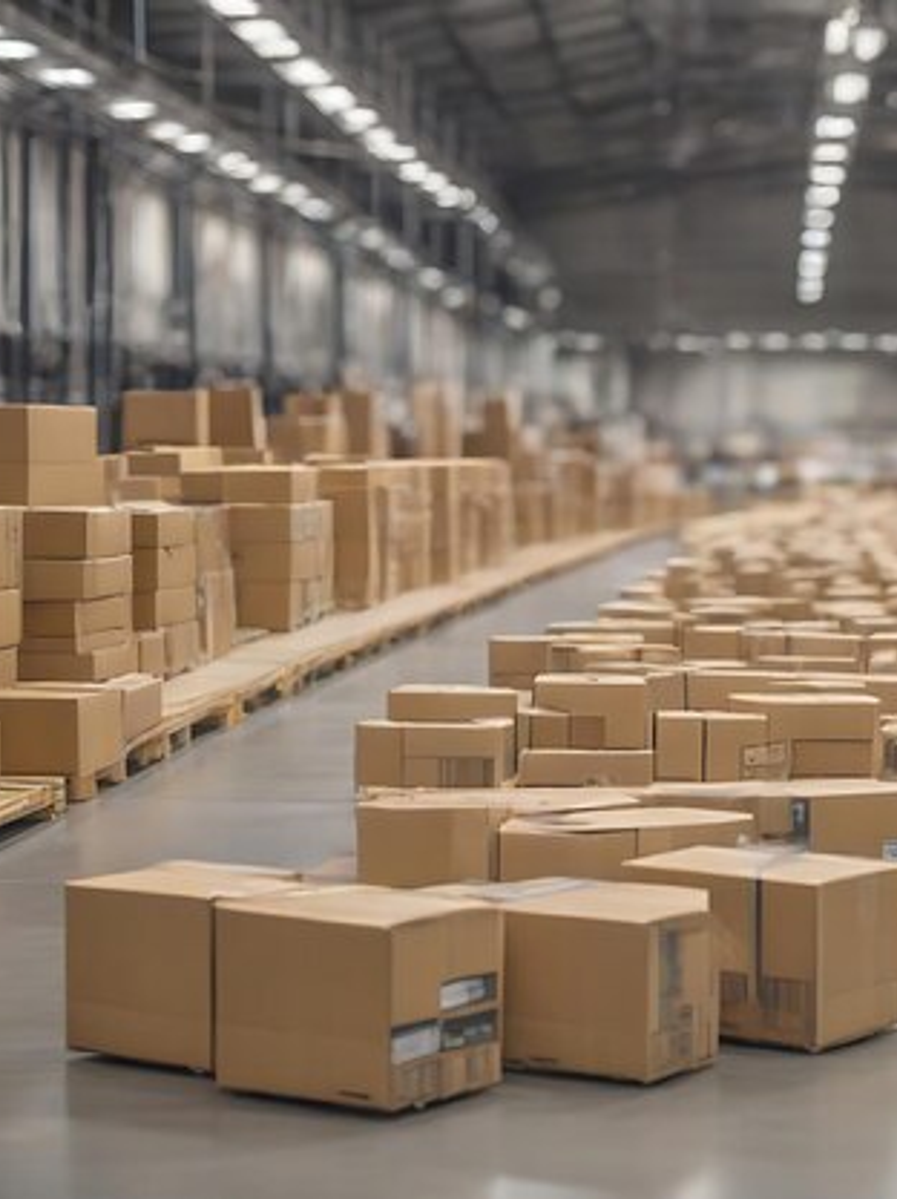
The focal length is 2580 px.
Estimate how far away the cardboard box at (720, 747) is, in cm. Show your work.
Edges: (654, 748), (786, 748)
Physical size ~ 37.7 cm
Size in pixels = 786 - 654 = 132 px
Depth = focal length * physical size / size in pixels = 2580 * 37.7 / 132 = 736.9 cm
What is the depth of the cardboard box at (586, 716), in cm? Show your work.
Edges: (533, 708), (653, 711)
Physical size ~ 35.6 cm
Size in pixels = sqrt((653 - 533)**2 + (711 - 708)**2) = 120 px
Depth = focal length * physical size / size in pixels = 2580 * 35.6 / 120 = 765.4 cm
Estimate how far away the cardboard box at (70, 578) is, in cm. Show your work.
Edges: (22, 583), (132, 576)
Physical size ~ 36.8 cm
Size in pixels = sqrt((132 - 22)**2 + (583 - 576)**2) = 110 px
Depth = focal length * physical size / size in pixels = 2580 * 36.8 / 110 = 863.1 cm
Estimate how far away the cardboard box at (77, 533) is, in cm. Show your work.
Edges: (22, 535), (131, 532)
Physical size ~ 36.5 cm
Size in pixels = sqrt((131 - 22)**2 + (535 - 532)**2) = 109 px
Depth = focal length * physical size / size in pixels = 2580 * 36.5 / 109 = 863.9 cm
